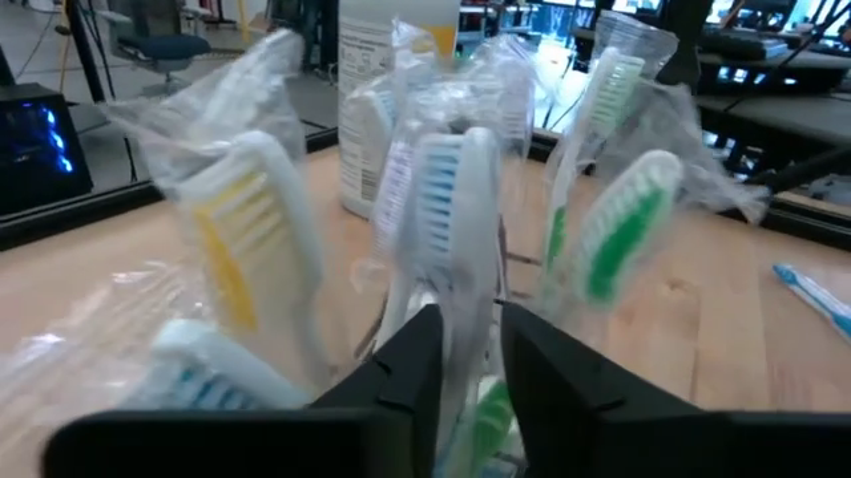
To bring the tool in line with the toothbrush at (826, 303), nudge it right.
In the pointing direction, the distance still to close between the jaws and the toothbrush at (826, 303) is 241 mm.
